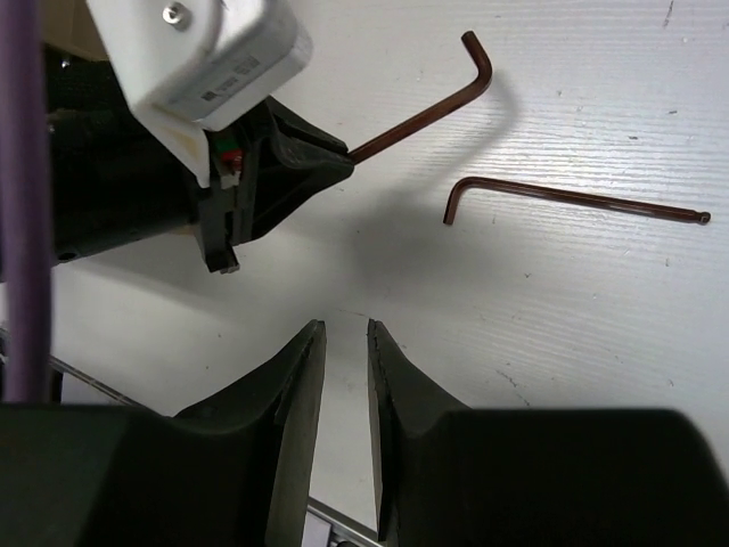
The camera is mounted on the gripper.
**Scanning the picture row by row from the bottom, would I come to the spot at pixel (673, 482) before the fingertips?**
Yes.

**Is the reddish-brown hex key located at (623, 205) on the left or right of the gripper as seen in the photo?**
Right.

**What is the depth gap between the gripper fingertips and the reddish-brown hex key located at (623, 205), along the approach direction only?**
113 mm.

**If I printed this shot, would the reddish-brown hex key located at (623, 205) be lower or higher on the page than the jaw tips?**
Higher.

